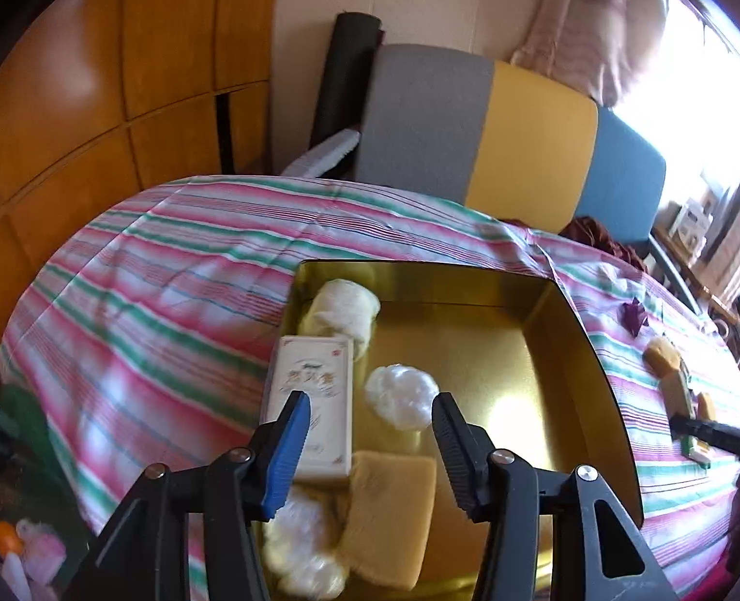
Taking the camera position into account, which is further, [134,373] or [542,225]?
[542,225]

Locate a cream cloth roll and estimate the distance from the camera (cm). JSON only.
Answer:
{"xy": [343, 310], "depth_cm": 24.3}

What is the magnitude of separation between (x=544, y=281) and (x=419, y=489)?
0.26m

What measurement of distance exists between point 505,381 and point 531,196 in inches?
31.98

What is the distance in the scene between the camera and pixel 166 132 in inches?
24.16

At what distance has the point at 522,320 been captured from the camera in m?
0.31

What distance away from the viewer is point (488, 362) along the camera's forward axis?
0.880ft

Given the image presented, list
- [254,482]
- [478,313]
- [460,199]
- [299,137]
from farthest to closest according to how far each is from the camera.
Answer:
[299,137], [460,199], [478,313], [254,482]

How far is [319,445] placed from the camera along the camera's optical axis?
0.498 feet

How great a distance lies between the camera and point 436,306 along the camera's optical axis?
1.031ft

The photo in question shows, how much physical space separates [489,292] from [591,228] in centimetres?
55.5

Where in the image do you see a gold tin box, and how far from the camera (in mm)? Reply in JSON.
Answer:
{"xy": [556, 320], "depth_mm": 278}

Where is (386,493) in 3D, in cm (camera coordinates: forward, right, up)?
(13.6, 0.9, -10.4)

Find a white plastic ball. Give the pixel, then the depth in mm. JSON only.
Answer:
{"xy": [401, 402], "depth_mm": 194}

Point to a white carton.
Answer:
(314,402)

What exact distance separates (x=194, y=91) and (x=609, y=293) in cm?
117.6

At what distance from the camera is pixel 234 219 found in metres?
0.41

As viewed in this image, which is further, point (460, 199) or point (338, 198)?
point (460, 199)

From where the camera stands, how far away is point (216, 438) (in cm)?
19.3

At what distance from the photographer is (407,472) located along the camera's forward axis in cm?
14.7

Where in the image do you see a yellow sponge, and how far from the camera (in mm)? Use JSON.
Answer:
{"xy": [386, 518], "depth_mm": 123}

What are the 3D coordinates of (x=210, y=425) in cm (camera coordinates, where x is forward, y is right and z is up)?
(20.0, -13.0, -9.9)
